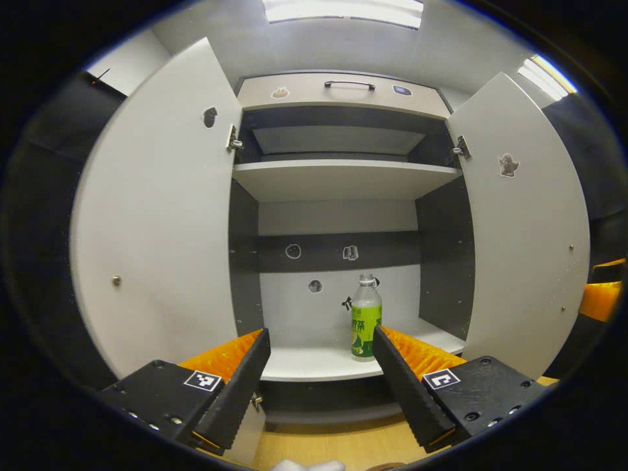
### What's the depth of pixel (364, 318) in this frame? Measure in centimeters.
35.5

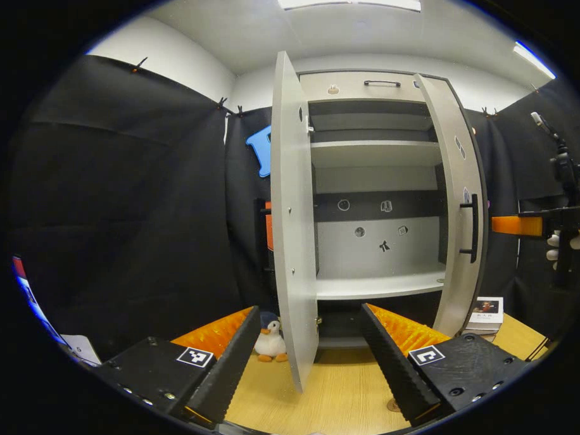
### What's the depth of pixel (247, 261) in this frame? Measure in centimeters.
112.1

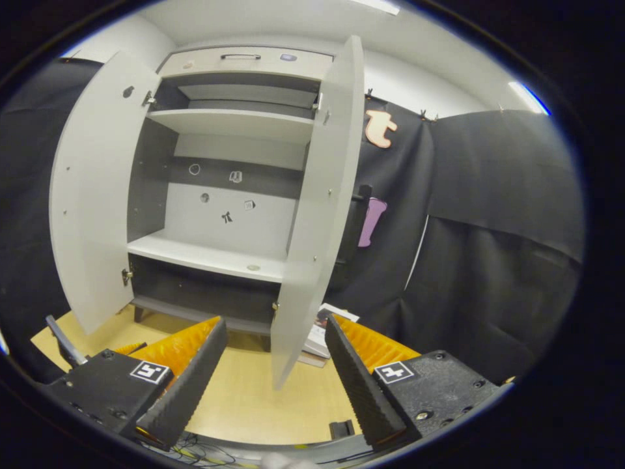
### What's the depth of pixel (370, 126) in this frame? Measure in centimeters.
101.0

